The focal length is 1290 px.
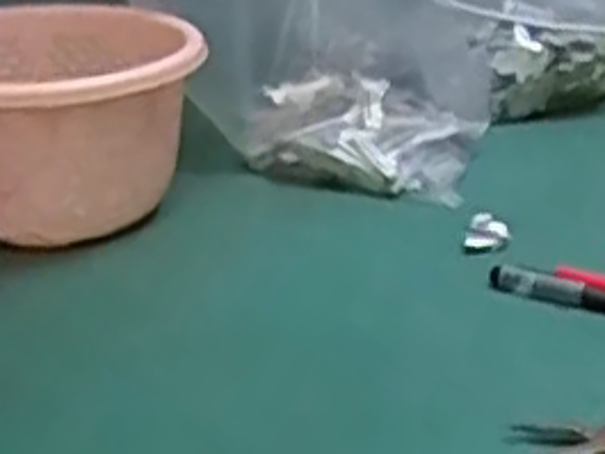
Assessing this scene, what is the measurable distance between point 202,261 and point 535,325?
6.33 inches

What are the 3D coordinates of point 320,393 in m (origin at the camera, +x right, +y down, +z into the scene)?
(0.007, 0.062, 0.480)

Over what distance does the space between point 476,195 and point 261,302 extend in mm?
172

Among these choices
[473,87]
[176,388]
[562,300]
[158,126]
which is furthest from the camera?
[473,87]

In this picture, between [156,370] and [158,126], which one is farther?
[158,126]

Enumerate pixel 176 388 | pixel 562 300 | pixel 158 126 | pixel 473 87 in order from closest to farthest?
pixel 176 388
pixel 562 300
pixel 158 126
pixel 473 87

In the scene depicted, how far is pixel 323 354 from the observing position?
0.502m

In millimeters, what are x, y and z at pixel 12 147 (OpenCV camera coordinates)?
(-124, -34, 577)

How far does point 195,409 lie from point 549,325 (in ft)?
0.519

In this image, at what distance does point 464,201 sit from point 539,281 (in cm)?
11.7

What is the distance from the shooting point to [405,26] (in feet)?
2.530

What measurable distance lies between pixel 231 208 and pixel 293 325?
15.2cm

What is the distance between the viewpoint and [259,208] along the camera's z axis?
0.665 meters

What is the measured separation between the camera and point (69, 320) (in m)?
0.563

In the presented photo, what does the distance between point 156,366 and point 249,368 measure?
4.0 centimetres

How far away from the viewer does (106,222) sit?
63.8 centimetres

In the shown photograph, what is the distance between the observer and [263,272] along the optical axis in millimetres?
581

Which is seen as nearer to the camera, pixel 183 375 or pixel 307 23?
pixel 183 375

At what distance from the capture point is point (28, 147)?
573 millimetres

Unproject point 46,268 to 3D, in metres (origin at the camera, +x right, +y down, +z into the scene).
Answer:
(-0.117, 0.019, 0.613)

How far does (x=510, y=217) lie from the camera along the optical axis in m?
0.643

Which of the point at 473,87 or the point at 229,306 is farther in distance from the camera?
the point at 473,87

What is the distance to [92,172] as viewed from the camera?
59.8cm
